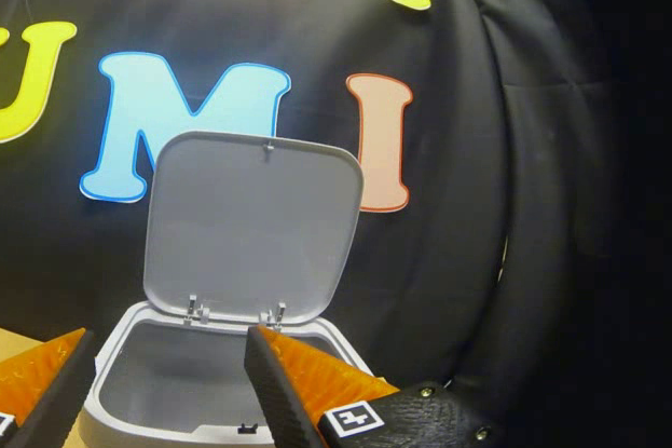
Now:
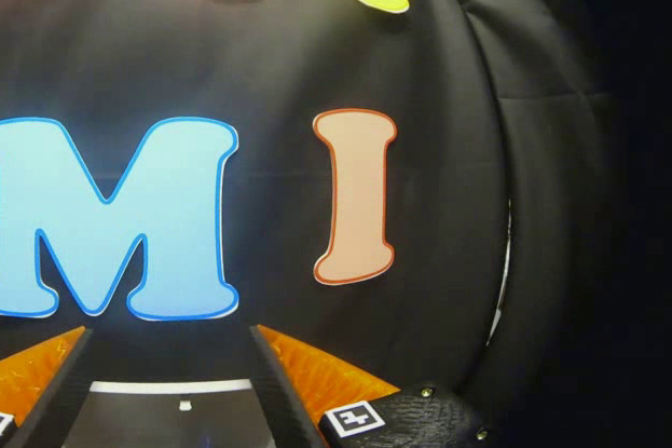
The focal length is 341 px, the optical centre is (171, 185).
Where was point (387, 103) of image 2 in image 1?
[407, 75]
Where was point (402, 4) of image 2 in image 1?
[425, 3]
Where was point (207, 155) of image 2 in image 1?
[268, 91]
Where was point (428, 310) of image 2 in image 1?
[438, 251]
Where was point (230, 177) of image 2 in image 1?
[283, 108]
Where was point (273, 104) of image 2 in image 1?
[318, 63]
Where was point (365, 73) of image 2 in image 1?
[391, 51]
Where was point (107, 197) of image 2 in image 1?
[194, 111]
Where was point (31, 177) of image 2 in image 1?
[138, 93]
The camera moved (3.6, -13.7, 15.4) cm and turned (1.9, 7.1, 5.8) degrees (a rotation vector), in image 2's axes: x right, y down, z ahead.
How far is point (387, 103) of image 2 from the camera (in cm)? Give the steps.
Match in image 1: (407, 75)
Lens distortion: too large to triangulate
Estimated depth ≈ 47.7 cm
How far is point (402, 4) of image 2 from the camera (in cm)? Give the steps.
Match in image 1: (425, 3)
Lens distortion: too large to triangulate
Estimated depth ≈ 49.8 cm
